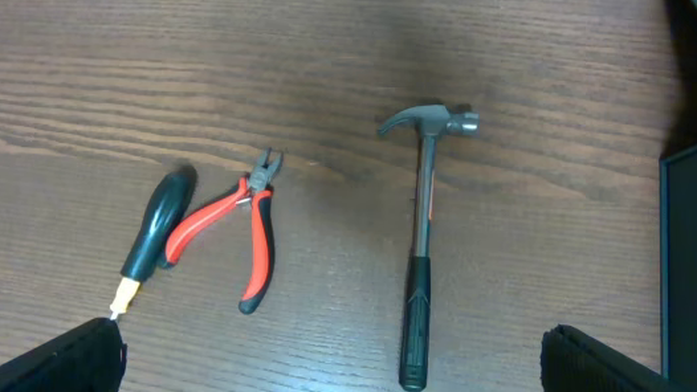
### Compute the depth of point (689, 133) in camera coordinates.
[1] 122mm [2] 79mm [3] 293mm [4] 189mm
3

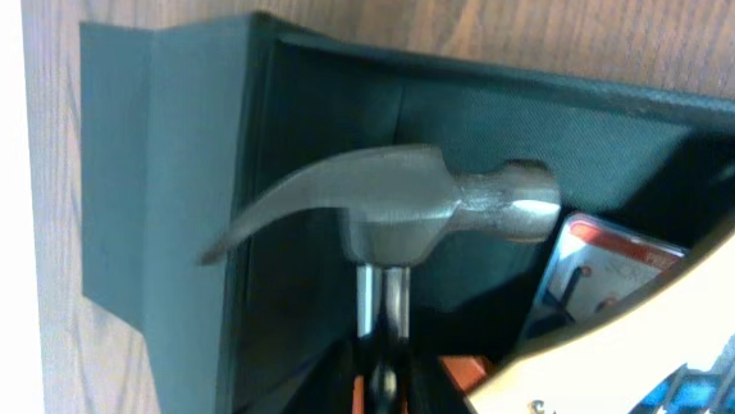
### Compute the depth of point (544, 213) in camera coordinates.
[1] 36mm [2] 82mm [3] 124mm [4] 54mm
2

